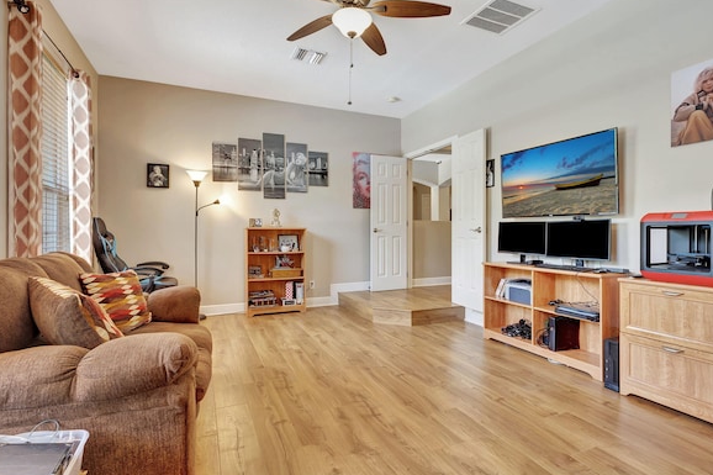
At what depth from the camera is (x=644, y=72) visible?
268 cm

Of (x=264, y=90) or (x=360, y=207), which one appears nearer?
(x=264, y=90)

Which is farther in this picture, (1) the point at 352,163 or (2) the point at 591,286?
(1) the point at 352,163

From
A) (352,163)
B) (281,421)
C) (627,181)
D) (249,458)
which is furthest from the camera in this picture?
(352,163)

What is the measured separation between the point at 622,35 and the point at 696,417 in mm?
2700

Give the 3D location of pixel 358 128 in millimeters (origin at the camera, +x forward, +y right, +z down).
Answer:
(5711, 32, -1682)

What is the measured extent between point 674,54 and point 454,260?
9.19 ft

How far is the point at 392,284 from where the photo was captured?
5.70 meters

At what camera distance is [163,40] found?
3.52 m

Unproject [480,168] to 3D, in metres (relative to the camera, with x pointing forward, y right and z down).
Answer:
(4.18, 1.41, -0.79)

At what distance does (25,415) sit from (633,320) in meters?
3.11

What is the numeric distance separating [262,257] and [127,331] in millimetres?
3107

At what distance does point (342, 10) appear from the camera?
2515 millimetres

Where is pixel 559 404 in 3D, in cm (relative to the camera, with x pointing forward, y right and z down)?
(234, 129, 106)

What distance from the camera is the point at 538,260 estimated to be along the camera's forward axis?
349 centimetres

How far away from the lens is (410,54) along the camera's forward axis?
149 inches

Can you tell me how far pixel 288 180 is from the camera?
5.28 metres

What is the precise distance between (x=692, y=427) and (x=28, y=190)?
165 inches

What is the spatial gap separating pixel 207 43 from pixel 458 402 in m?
3.79

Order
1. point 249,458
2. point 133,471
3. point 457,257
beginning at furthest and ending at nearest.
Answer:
point 457,257, point 249,458, point 133,471

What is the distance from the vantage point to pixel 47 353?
1.19 metres

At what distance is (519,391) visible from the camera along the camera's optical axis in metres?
2.53

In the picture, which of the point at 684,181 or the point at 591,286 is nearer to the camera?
the point at 684,181
